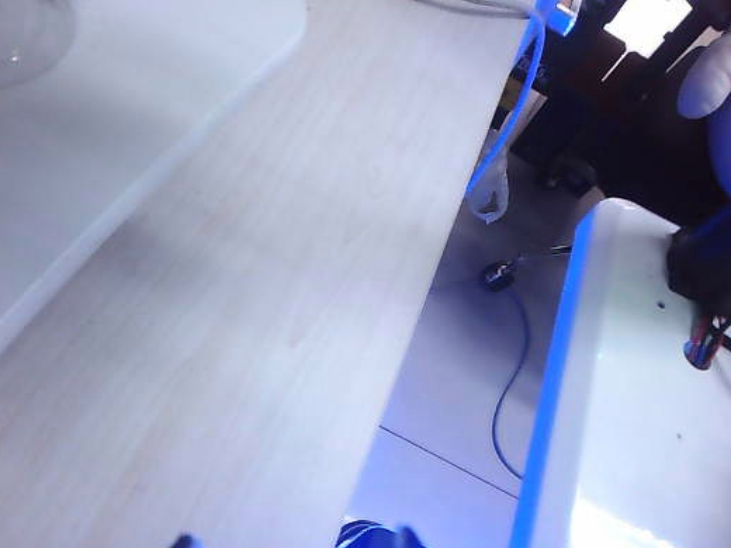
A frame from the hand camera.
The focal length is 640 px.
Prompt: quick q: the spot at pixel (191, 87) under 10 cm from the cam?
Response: no

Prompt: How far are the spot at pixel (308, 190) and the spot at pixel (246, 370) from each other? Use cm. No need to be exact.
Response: It comes to 12 cm.

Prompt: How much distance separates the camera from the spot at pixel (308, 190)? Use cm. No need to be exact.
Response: Its depth is about 37 cm.

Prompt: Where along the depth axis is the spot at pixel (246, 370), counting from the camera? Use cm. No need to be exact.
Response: Approximately 30 cm.

